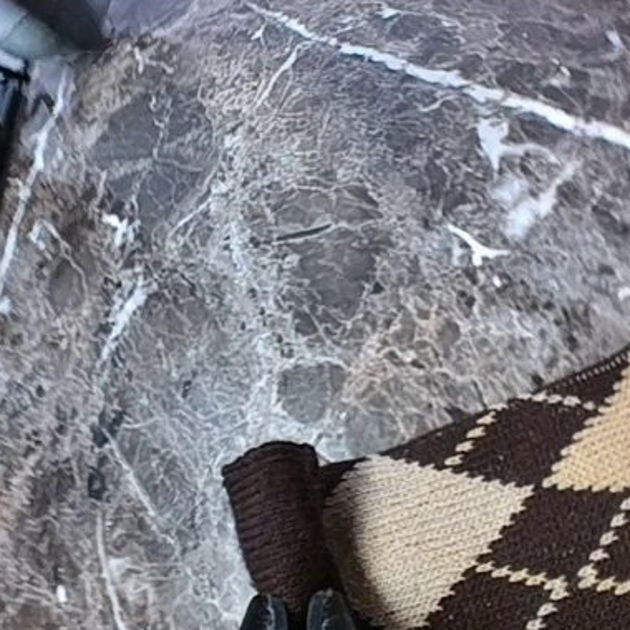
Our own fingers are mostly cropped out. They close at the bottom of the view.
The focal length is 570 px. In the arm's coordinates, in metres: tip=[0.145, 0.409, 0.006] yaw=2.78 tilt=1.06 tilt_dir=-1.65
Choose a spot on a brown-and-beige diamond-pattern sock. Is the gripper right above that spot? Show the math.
Brown-and-beige diamond-pattern sock: at (605, 551)
Going straight down, the gripper lands at: (296, 621)
Offset right in the image ≈ 0.054 m
Offset up in the image ≈ 0.007 m
Image right, in the arm's axes = (cos(yaw), sin(yaw)) = (cos(2.78), sin(2.78)) = (-0.935, 0.354)
Image up, in the arm's axes = (-sin(yaw), cos(yaw)) = (-0.354, -0.935)
Move = offset right * image right + offset up * image up = 0.054 * (-0.935, 0.354) + 0.007 * (-0.354, -0.935) = (-0.053, 0.013) m
Target = tip + move = (0.145, 0.409) + (-0.053, 0.013) = (0.092, 0.422) m
Distance to move = sqrt((-0.053)^2 + 0.013^2) = 0.055 m
Lined up (within 0.02 m)? 0.055 >= 0.02, so no
